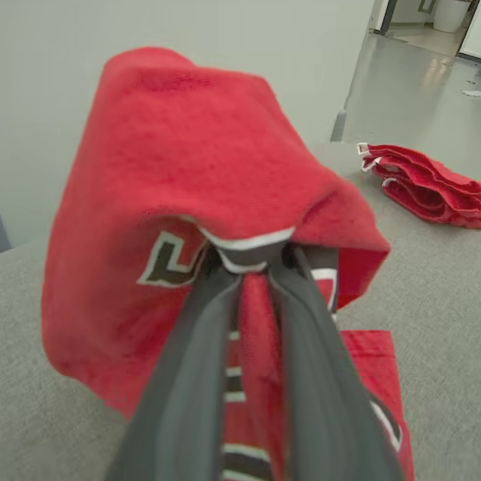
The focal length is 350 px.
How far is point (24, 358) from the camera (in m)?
0.229
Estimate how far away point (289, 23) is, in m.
0.757
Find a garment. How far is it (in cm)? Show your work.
Location: (442, 196)
Edges: (422, 218), (446, 166)
Span in the image = sqrt((446 - 422)^2 + (218 - 166)^2) = 57 px
Actual span: about 6.6 cm
Depth = focal length * actual span / span in the image = 350 * 6.6 / 57 = 40.5 cm
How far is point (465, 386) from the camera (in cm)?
25.7
